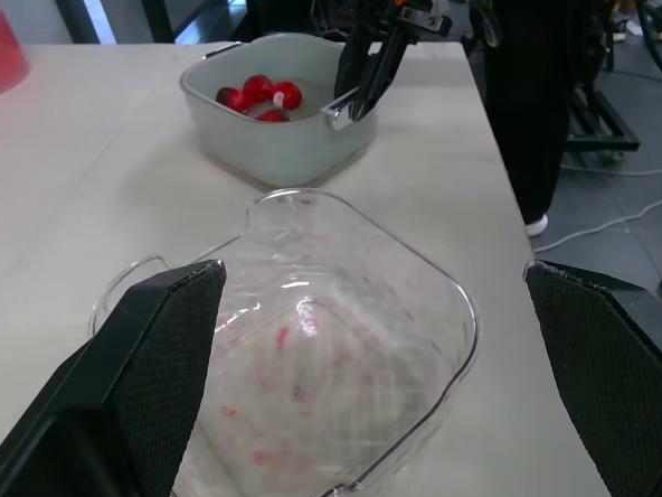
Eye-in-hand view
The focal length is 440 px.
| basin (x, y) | (279, 152) |
